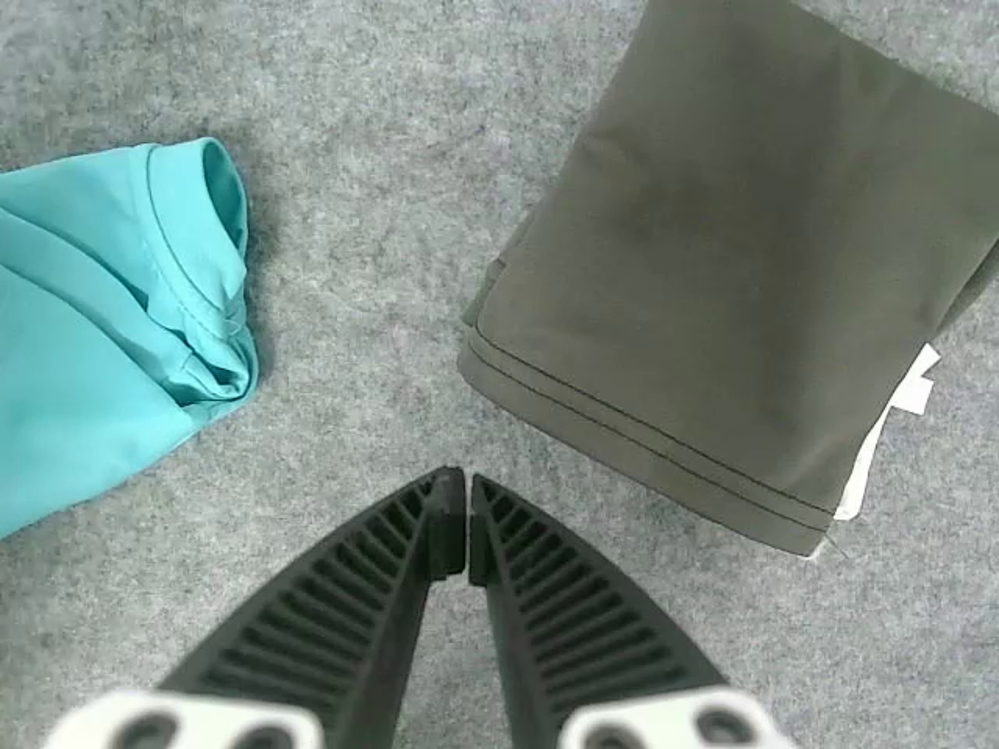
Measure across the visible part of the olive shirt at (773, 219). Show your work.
Real size ≈ 16.2 cm
Endpoints: (622, 473), (874, 52)
Size in pixels = √((874 − 622)² + (473 − 52)²) = 491 px
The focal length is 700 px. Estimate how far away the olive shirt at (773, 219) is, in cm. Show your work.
Depth = focal length × real size / size in pixels = 700 × 16.2 / 491 = 23.1 cm
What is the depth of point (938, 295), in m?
0.23
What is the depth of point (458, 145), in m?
0.27
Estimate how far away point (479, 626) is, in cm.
28.5
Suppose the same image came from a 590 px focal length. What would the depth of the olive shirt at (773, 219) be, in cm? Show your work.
Depth = focal length × real size / size in pixels = 590 × 16.2 / 491 = 19.5 cm
